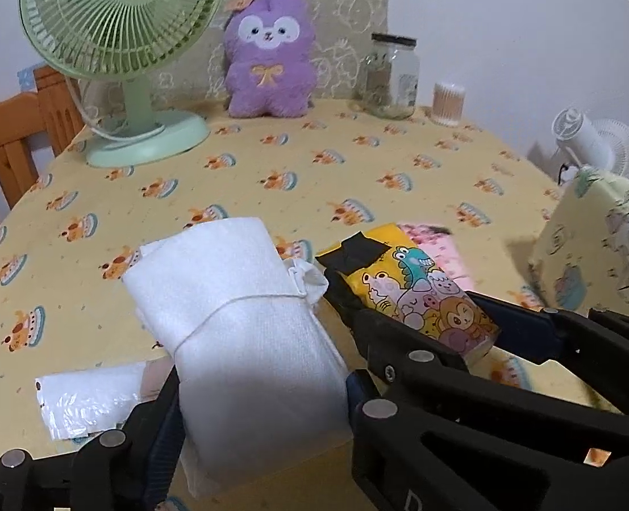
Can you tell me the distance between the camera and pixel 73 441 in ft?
0.400

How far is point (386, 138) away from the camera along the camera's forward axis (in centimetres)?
44.8

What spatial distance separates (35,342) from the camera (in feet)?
0.534

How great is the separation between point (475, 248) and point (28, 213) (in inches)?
17.01

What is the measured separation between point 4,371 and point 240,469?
0.176 metres

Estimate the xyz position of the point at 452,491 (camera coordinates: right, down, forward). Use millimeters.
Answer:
(23, 35, 42)

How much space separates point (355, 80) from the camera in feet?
1.949

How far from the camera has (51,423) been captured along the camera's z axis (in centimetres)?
11.5

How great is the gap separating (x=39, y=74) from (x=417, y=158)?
0.616m

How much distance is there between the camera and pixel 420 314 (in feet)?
0.415

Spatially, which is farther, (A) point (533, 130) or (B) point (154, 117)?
(A) point (533, 130)

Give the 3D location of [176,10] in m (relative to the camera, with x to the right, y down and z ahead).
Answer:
(-0.130, -0.259, 0.277)

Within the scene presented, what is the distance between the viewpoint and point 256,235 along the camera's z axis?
0.130 meters

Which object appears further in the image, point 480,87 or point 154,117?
point 480,87

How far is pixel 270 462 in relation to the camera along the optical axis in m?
0.089

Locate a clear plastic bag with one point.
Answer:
(88, 399)

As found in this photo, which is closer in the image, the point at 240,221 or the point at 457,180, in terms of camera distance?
the point at 240,221

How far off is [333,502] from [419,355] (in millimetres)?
84
